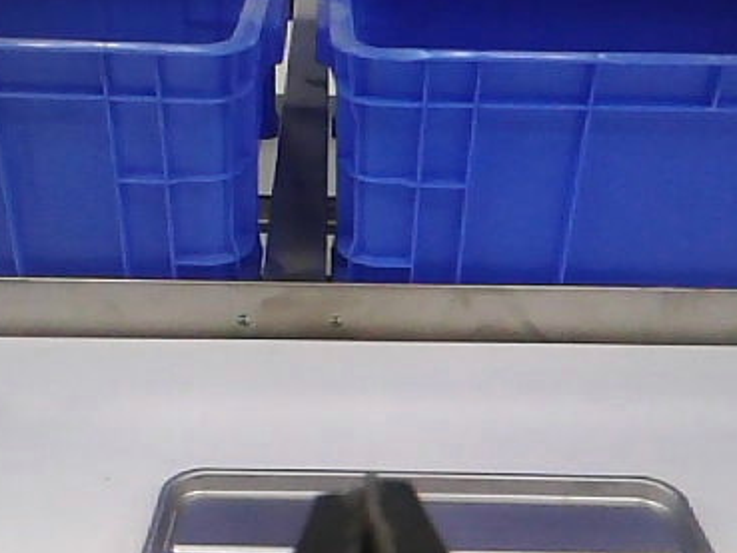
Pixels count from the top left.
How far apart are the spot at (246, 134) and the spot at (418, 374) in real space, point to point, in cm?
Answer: 17.0 centimeters
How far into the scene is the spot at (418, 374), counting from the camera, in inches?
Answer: 22.0 inches
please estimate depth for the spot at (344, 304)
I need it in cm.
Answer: 59.3 centimeters
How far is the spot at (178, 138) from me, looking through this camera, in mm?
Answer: 546 millimeters
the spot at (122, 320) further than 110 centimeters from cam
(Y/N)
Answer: N
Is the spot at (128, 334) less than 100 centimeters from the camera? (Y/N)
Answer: Y
